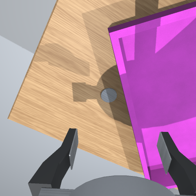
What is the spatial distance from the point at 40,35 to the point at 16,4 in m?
0.15

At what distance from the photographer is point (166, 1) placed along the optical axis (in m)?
0.18

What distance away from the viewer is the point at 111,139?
278 mm

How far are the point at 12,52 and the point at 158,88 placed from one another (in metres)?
0.83

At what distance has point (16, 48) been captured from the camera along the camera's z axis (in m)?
0.84

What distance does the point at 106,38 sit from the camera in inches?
7.84

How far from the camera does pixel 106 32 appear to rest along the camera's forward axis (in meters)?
0.20

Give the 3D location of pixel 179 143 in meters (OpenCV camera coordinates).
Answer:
(0.137, 0.077, 0.277)

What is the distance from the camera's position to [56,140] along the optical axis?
3.715 feet

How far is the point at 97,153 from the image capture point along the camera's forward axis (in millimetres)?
294

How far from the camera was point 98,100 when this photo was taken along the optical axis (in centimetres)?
24.1

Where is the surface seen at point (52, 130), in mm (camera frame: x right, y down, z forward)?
(-74, 53, 269)

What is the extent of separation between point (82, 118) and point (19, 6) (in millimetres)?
732

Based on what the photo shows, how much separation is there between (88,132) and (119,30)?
168mm

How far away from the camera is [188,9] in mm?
149

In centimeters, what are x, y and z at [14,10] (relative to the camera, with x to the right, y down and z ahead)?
(-37.6, -39.1, 75.4)
